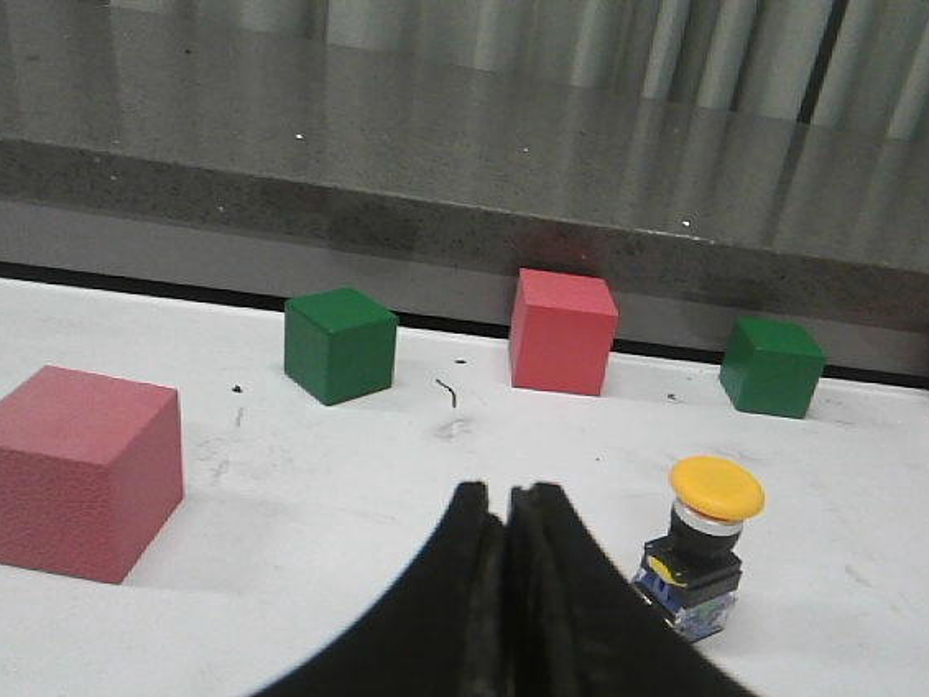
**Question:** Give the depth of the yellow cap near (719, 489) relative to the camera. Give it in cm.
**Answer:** 32.4 centimetres

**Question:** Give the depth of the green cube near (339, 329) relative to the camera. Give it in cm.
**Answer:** 45.3 centimetres

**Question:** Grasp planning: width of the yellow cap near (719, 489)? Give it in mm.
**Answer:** 37 millimetres

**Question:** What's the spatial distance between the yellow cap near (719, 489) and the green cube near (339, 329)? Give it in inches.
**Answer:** 9.1 inches

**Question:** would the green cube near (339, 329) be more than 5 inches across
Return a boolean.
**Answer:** False

